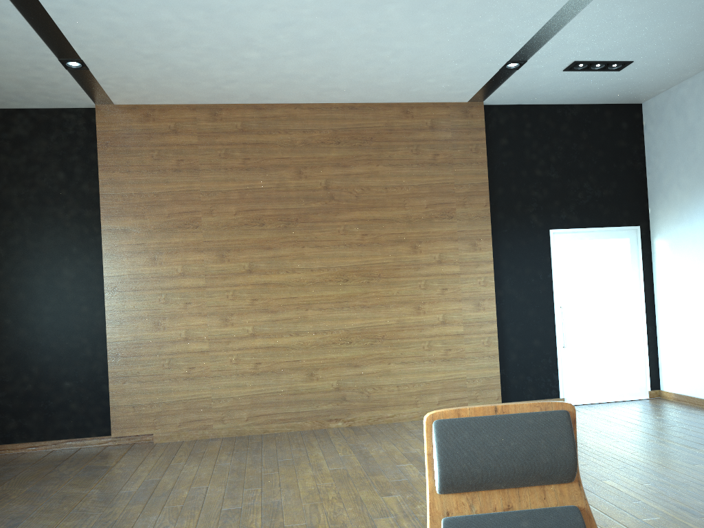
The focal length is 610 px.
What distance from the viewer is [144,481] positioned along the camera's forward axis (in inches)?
202

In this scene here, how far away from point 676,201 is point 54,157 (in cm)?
709

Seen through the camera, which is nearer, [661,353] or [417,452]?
[417,452]

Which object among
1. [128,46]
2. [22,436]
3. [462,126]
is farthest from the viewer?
[462,126]

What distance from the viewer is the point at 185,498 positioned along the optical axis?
4601 mm

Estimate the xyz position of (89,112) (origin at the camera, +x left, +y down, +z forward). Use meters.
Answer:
(2.90, -1.98, 6.72)

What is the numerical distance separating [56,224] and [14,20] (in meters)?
2.45

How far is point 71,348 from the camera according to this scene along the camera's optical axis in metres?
6.63

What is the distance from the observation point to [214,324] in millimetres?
6760

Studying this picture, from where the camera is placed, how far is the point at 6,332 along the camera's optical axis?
6536mm

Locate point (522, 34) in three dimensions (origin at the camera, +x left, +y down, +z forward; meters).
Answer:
(-1.52, -2.30, 5.44)

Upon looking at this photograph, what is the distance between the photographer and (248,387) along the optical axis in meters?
6.79

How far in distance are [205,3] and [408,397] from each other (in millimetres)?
4548

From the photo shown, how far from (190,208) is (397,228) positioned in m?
2.36

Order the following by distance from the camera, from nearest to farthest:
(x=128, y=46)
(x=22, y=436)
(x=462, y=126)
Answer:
1. (x=128, y=46)
2. (x=22, y=436)
3. (x=462, y=126)

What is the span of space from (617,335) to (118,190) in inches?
243

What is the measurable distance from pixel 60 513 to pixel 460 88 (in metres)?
5.61

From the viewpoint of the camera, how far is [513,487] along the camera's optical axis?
1531 mm

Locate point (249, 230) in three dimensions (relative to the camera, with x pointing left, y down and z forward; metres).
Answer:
(1.15, -0.69, 6.84)

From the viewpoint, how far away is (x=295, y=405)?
687 centimetres

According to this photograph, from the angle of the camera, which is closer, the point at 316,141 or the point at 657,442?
the point at 657,442

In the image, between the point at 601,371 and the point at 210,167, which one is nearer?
the point at 210,167

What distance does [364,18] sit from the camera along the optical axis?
16.3 feet
